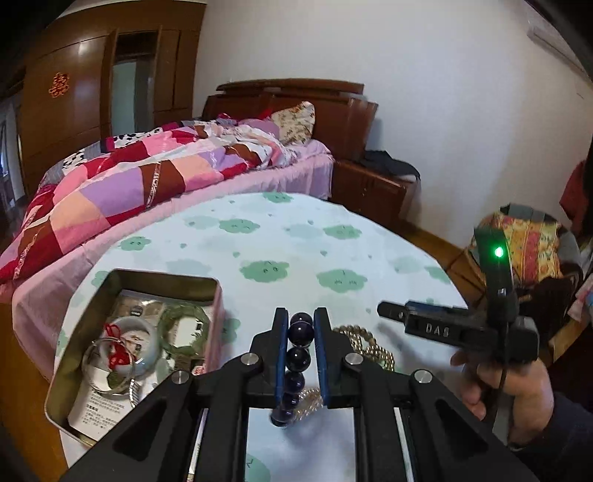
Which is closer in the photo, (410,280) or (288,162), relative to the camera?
(410,280)

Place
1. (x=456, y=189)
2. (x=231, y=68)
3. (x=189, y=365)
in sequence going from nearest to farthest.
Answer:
(x=189, y=365) → (x=456, y=189) → (x=231, y=68)

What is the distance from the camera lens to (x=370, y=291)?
302 millimetres

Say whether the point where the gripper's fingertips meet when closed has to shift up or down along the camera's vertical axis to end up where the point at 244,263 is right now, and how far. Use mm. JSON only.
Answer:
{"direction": "up", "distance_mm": 23}

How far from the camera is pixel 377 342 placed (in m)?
0.236

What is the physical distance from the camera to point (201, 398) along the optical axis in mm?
62

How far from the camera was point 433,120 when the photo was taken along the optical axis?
47.82 inches

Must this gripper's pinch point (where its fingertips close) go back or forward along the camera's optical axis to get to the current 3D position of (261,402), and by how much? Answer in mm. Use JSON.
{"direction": "back", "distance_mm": 65}

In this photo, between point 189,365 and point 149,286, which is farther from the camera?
point 149,286

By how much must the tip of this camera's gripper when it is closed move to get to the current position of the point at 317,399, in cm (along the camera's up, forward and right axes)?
(-9.0, 3.9, 1.6)

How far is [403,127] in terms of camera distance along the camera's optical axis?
137.3 cm

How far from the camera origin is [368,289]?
0.306 metres

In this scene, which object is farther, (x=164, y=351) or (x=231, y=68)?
(x=231, y=68)

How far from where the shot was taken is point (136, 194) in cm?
64.6

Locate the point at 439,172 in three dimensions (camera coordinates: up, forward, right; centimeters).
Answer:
(61.1, 137.2, 103.7)

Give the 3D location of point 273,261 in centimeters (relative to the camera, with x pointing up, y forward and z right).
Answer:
(-0.9, 33.0, -3.7)

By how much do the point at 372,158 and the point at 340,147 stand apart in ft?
0.816

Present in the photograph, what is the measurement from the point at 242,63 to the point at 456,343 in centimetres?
294.3

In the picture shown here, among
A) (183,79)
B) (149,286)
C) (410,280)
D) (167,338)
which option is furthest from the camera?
(183,79)

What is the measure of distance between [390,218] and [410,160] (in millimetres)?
542

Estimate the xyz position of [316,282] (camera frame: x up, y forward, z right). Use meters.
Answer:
(-0.037, 0.306, 0.024)

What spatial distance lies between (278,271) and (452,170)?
5.391 feet

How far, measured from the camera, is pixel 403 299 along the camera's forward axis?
29.2cm

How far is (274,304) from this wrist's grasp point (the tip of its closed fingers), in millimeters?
144

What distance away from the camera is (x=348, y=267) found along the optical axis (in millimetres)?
337

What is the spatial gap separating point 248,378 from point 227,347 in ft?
0.533

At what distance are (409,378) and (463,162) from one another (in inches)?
69.85
